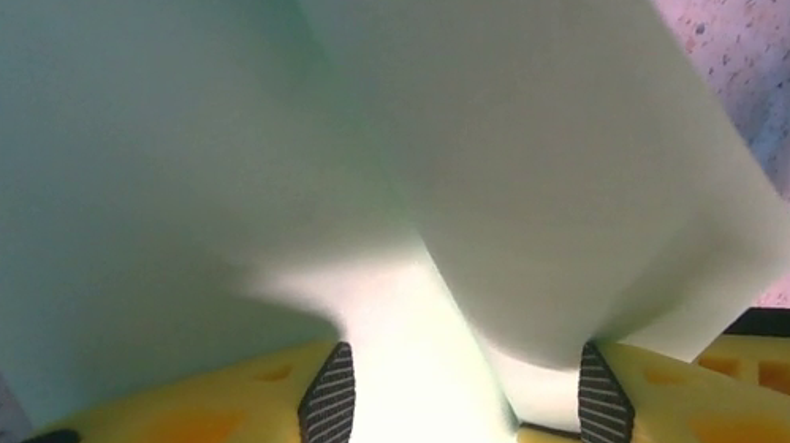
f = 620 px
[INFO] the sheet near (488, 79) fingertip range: 4.6 cm.
